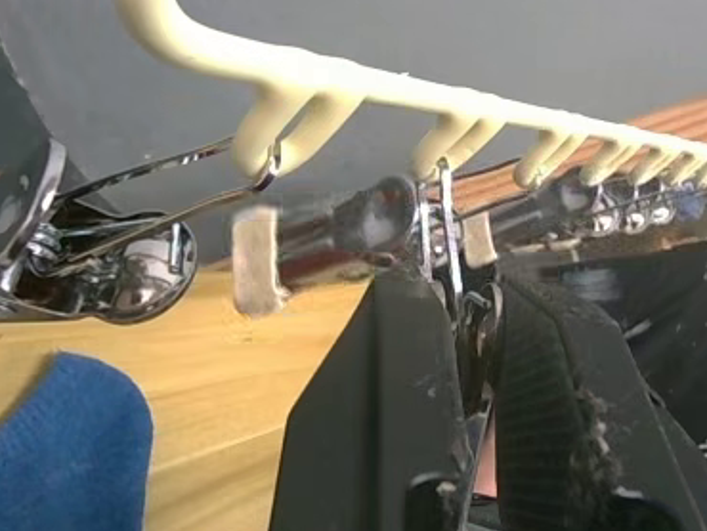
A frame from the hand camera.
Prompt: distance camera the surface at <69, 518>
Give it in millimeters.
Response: 321 mm

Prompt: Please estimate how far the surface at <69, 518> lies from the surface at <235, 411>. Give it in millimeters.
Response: 116 mm

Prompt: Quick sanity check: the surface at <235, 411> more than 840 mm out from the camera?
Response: No

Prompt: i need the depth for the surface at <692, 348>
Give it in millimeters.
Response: 899 mm

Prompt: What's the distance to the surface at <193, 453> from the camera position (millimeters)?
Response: 390 mm

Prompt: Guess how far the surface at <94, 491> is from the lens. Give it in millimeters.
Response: 332 mm

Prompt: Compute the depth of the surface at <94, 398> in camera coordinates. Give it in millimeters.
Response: 346 mm

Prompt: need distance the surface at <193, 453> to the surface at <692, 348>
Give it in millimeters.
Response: 714 mm

